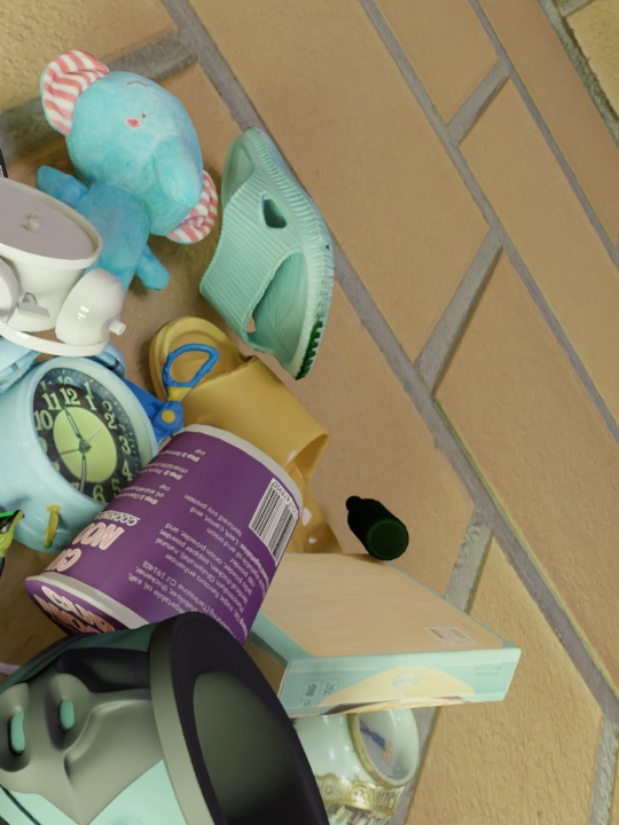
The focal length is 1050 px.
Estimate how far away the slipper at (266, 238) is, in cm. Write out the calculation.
Edges: (252, 128), (300, 379)
Real size across the line of sight ≈ 20.3 cm
Apparent size = √((300 - 252)² + (379 - 128)²) = 256 px
Distance = focal length × real size / apparent size = 1050 × 20.3 / 256 = 83.3 cm
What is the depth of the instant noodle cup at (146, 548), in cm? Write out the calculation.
Edges: (65, 630), (255, 446)
Real size across the line of sight ≈ 14.4 cm
Apparent size = √((255 - 65)² + (630 - 446)²) = 264 px
Distance = focal length × real size / apparent size = 1050 × 14.4 / 264 = 57.3 cm
